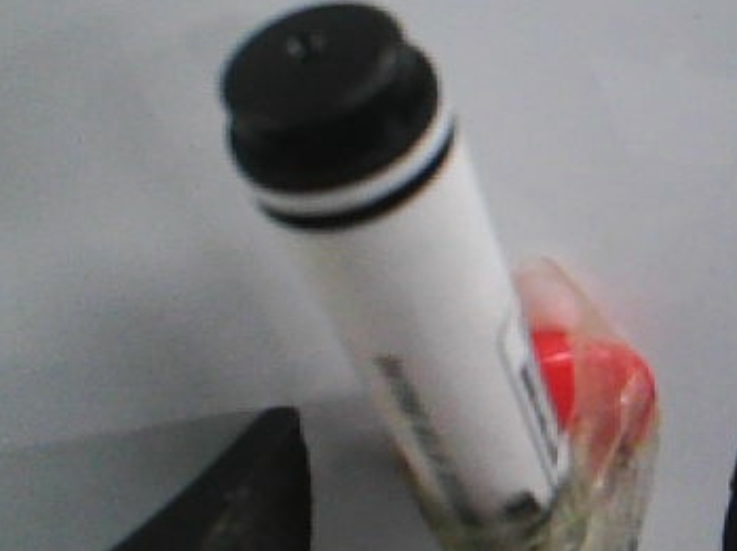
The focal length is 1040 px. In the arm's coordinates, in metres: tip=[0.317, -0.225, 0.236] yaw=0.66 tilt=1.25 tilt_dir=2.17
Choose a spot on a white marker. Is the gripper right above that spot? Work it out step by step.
White marker: pixel (347, 146)
Going straight down, the gripper lands at: (521, 485)
Error right in the image: about -0.024 m
Error up in the image: about -0.016 m (measured in the arm's xy plane; from this camera angle, the point appears above the landing spot)
Image right, in the arm's axes = (cos(yaw), sin(yaw)) = (cos(0.66), sin(0.66)) = (0.790, 0.613)
Image up, in the arm's axes = (-sin(yaw), cos(yaw)) = (-0.613, 0.790)
Move = error right * image right + error up * image up = -0.024 * (0.790, 0.613) + (-0.016) * (-0.613, 0.790) = (-0.009, -0.027) m
Target = tip + move = (0.317, -0.225) + (-0.009, -0.027) = (0.308, -0.252) m
Distance to move = sqrt((-0.009)^2 + (-0.027)^2) = 0.028 m
Lined up (within 0.02 m)? 0.028 >= 0.02, so no
